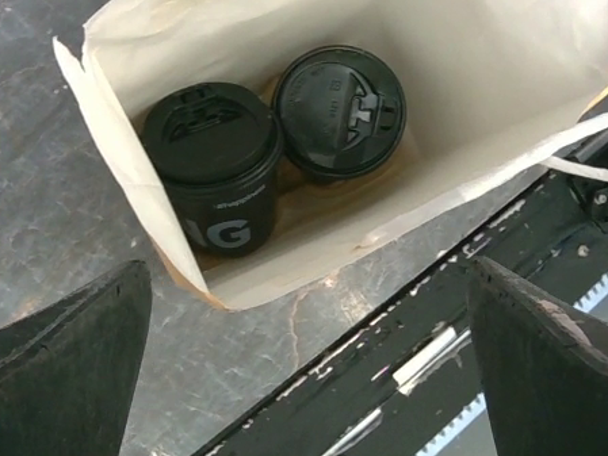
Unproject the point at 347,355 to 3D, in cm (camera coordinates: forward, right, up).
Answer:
(49.8, 3.7, -10.6)

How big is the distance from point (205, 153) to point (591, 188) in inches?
15.97

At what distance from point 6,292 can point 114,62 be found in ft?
0.840

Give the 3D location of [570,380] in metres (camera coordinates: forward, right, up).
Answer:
(0.089, 0.041, -0.023)

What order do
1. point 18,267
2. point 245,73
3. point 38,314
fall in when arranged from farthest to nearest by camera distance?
point 18,267 > point 245,73 > point 38,314

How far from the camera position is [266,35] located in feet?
1.117

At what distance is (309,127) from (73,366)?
291 mm

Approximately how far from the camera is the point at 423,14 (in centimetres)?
35.2

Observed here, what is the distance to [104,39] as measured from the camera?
0.218 metres

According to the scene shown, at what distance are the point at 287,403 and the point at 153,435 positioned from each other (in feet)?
0.348

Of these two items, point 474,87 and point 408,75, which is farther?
point 408,75

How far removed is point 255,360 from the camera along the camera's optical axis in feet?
1.569

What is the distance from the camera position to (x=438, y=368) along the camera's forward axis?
1.698 feet

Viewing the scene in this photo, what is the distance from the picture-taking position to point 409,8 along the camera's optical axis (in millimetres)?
359

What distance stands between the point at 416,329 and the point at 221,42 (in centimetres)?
31.0

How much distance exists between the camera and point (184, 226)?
0.384m

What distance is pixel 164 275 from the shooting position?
1.517ft

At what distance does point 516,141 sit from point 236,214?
0.170 metres

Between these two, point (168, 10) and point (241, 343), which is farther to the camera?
point (241, 343)

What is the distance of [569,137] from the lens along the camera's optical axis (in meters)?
0.159

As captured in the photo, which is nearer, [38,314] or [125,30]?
[38,314]

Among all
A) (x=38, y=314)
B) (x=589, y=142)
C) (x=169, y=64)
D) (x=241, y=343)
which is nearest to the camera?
(x=38, y=314)

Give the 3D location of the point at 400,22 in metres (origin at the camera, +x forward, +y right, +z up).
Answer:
(0.372, 0.063, 0.134)
